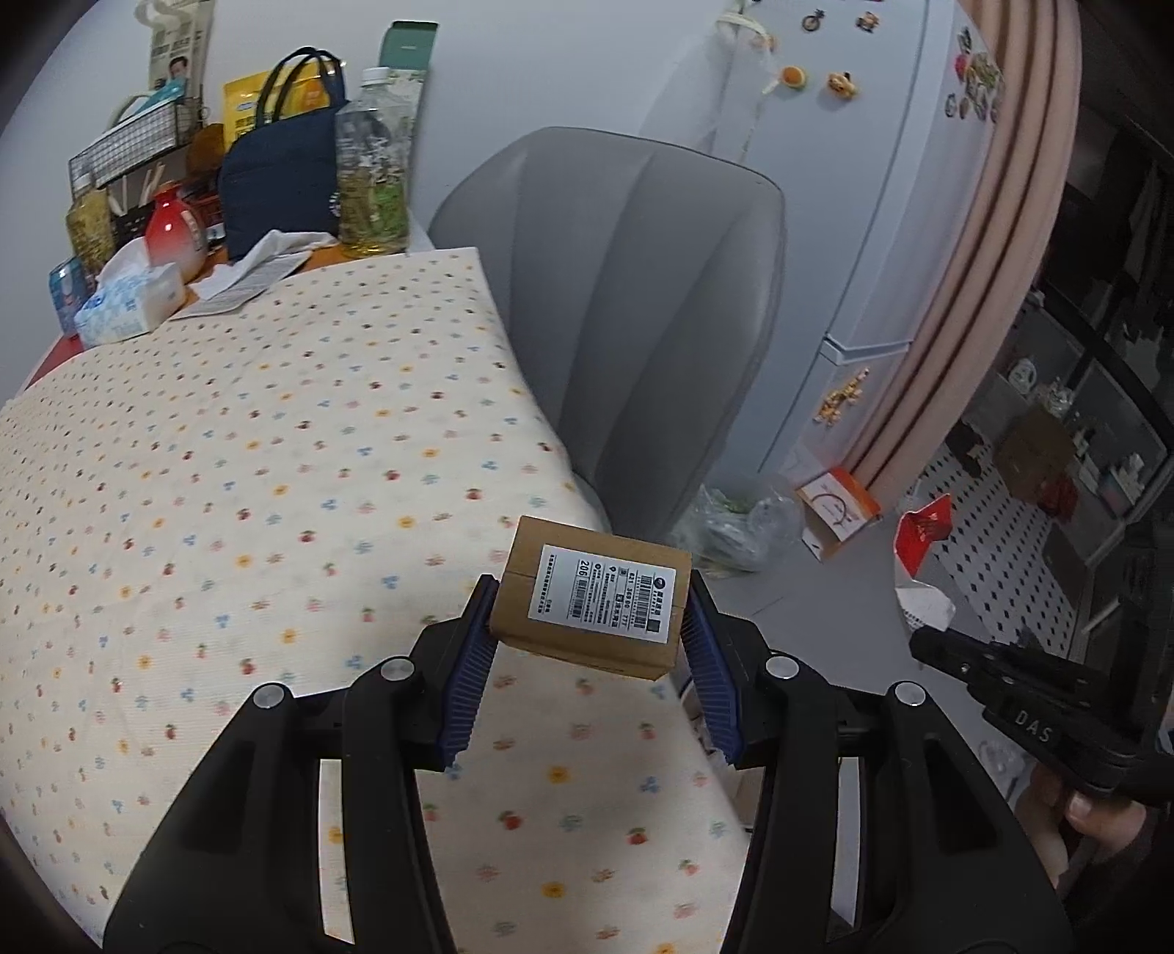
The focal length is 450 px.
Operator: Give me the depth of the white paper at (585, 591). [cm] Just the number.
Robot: 10.2
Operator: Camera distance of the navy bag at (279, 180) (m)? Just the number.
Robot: 0.367
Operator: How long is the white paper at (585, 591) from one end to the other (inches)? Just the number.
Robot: 1.3
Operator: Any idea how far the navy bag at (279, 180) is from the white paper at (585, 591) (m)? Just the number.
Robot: 0.595
